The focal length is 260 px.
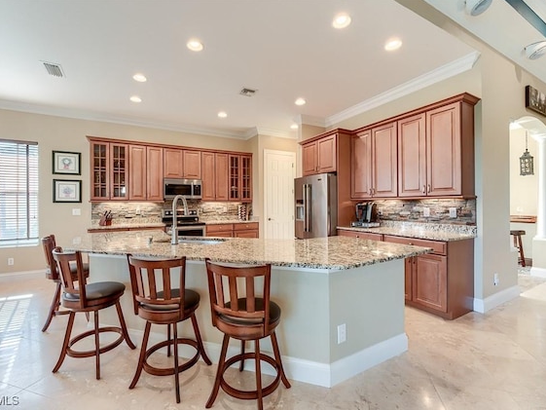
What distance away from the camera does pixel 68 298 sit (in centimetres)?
196

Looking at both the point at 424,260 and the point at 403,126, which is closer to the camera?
the point at 424,260

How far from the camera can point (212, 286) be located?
5.38ft

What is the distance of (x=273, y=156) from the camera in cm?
603

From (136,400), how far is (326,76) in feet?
12.5

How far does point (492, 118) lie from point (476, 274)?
1.88 meters

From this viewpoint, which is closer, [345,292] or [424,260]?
[345,292]

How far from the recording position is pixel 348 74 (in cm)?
346

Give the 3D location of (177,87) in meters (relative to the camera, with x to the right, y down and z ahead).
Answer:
(-1.38, -1.70, 3.74)

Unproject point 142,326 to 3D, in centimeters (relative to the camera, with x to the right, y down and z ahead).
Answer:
(-123, 115, 244)

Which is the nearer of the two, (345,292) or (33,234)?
(345,292)

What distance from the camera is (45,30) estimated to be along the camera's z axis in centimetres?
245

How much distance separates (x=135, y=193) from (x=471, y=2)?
17.6ft

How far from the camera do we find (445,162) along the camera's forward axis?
10.4 feet

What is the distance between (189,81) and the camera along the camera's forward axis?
3.58 meters

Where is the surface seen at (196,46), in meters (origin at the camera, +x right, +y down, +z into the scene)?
(-0.82, -1.68, 2.76)

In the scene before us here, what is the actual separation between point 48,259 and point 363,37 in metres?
3.93

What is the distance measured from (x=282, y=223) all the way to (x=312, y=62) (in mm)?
3643

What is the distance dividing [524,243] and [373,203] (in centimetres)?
366

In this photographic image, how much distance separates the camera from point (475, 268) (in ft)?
10.4

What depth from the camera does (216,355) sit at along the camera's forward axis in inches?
84.3

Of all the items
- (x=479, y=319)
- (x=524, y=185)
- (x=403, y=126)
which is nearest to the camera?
(x=479, y=319)

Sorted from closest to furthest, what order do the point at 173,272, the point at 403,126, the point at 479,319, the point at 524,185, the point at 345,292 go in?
1. the point at 345,292
2. the point at 173,272
3. the point at 479,319
4. the point at 403,126
5. the point at 524,185
